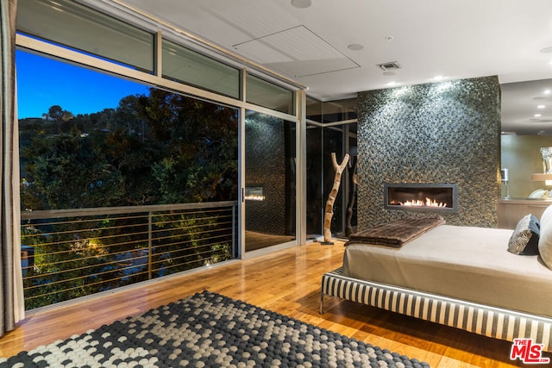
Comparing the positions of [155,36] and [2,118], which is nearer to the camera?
[2,118]

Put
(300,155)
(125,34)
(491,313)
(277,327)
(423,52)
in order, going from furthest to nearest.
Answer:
1. (300,155)
2. (423,52)
3. (125,34)
4. (277,327)
5. (491,313)

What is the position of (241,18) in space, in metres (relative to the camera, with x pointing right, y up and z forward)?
(-0.34, 1.63, 3.14)

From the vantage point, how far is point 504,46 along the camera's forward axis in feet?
12.1

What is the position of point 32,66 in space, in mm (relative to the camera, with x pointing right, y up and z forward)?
(-3837, 1847, 5016)

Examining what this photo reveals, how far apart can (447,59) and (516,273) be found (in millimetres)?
3107

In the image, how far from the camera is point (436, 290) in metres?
2.25

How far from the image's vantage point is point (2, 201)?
89.0 inches

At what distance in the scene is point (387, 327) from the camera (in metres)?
2.48

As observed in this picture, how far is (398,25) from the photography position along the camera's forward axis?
10.6 feet

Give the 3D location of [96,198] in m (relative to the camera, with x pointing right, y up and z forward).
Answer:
(-3.10, -0.25, 5.50)

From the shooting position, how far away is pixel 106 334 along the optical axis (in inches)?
89.6

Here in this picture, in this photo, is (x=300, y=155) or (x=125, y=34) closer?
(x=125, y=34)

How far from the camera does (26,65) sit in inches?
194

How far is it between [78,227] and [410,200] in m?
5.56

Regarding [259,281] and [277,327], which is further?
[259,281]

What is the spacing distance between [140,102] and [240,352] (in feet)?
17.7

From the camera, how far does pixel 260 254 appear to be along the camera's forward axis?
4895 millimetres

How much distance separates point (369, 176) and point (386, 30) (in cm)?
285

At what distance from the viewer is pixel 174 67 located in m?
3.69

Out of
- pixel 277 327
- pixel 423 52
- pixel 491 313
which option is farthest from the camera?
pixel 423 52

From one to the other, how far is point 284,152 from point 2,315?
418 cm

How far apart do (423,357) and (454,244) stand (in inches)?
42.0
